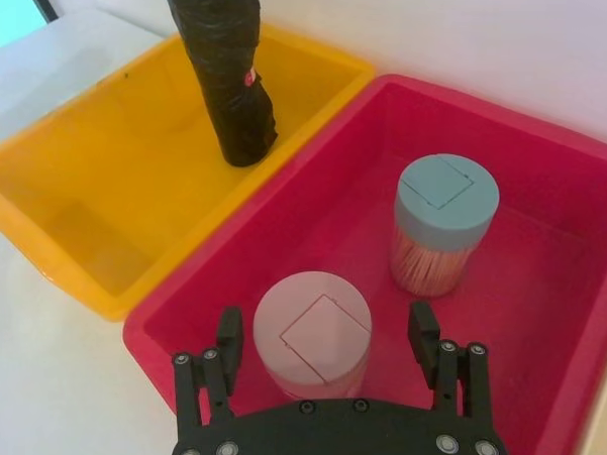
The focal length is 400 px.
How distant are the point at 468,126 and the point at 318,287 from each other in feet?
0.589

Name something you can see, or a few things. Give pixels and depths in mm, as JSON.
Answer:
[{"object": "red bin", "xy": [549, 228], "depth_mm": 296}, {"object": "pink-lidded jar", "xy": [312, 333], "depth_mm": 179}]

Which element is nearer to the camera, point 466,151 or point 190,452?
point 190,452

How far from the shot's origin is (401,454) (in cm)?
9.8

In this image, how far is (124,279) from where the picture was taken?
313mm

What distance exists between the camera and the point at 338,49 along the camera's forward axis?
34.2 centimetres

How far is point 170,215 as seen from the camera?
0.342 metres

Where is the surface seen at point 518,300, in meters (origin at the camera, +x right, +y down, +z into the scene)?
(0.148, 0.050, 0.269)

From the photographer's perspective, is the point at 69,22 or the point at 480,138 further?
the point at 69,22

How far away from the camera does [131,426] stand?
0.247 metres

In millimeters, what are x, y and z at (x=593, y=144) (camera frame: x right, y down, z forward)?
(187, -53, 250)

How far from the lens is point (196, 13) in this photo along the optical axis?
24.6cm

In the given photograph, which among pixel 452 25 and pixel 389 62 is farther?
pixel 389 62

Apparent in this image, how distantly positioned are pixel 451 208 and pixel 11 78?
53.1 centimetres

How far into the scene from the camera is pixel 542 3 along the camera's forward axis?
0.232 metres

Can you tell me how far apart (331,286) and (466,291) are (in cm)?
13.3

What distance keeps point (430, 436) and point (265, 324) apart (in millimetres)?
96

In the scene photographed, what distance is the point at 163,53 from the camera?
14.19 inches
